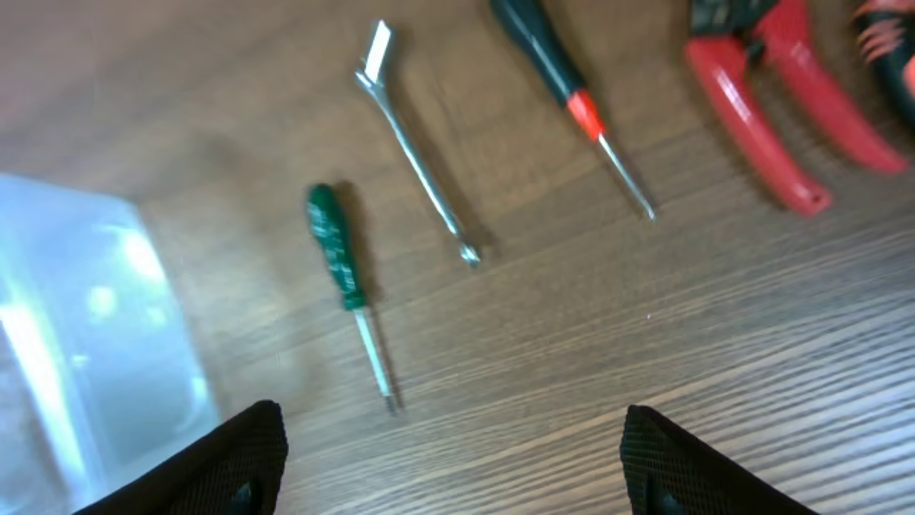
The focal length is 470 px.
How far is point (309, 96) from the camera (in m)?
0.27
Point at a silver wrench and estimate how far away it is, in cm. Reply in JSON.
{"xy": [369, 76], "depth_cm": 25.2}
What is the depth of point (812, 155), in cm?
22.1
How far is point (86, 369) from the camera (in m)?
0.31
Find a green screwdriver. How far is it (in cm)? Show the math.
Position in the image: (325, 213)
Endpoints: (315, 186), (390, 411)
Size in the image = √((390 - 315)² + (411 - 186)²) = 237 px
True size ≈ 13.4 cm
Depth = focal length · true size / size in the image = 470 · 13.4 / 237 = 26.6 cm
